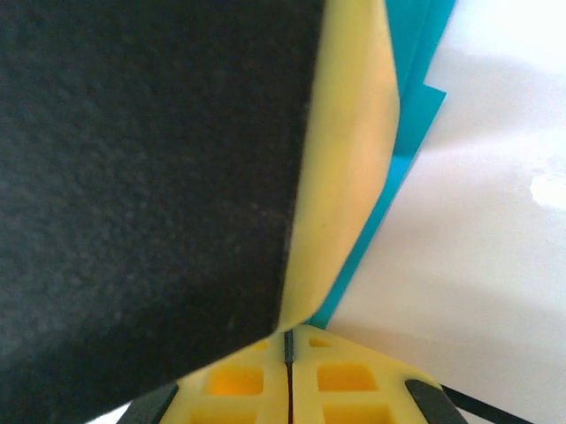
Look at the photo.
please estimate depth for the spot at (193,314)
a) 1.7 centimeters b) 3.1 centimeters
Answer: b)
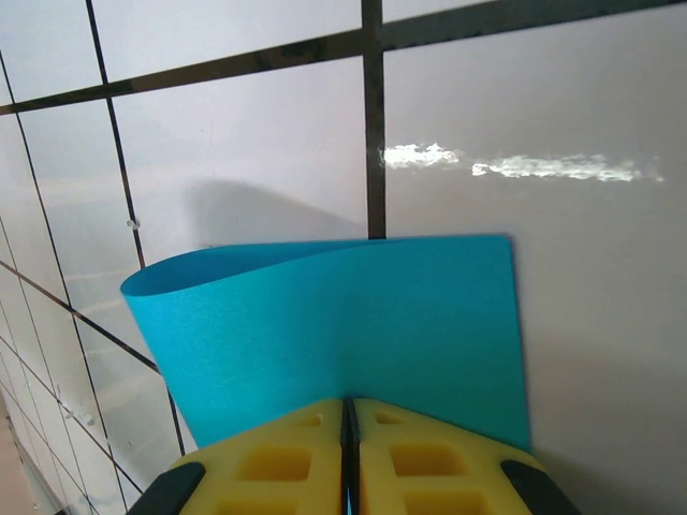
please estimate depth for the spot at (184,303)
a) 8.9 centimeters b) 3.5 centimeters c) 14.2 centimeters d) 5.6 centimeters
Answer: a)
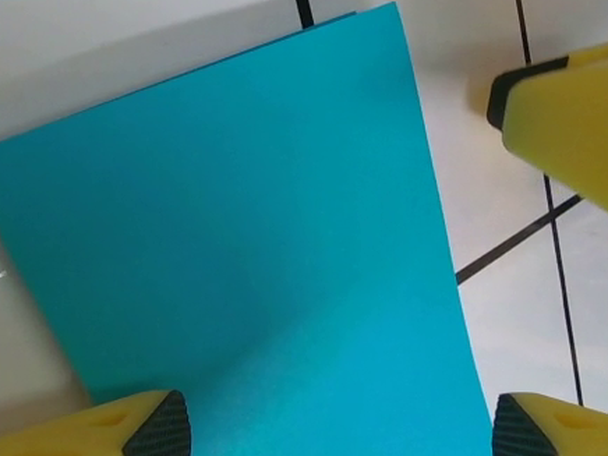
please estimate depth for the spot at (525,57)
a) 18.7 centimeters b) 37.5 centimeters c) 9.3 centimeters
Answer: a)
